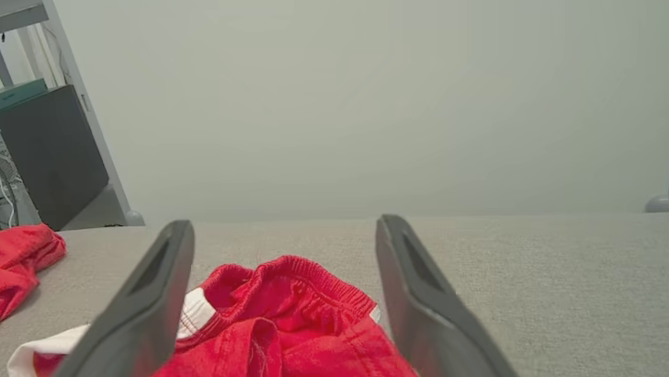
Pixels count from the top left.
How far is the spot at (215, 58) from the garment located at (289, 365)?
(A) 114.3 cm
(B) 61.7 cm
(B) 61.7 cm
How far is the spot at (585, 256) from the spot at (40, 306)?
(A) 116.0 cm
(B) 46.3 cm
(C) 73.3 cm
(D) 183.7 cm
(B) 46.3 cm
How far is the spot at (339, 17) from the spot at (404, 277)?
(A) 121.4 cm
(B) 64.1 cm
(B) 64.1 cm
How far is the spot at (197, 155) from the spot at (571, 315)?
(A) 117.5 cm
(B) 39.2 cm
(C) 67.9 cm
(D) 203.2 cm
(C) 67.9 cm
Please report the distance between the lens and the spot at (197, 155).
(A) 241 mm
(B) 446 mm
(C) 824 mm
(C) 824 mm
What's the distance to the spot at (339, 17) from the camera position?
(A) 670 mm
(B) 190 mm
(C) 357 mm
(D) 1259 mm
(A) 670 mm
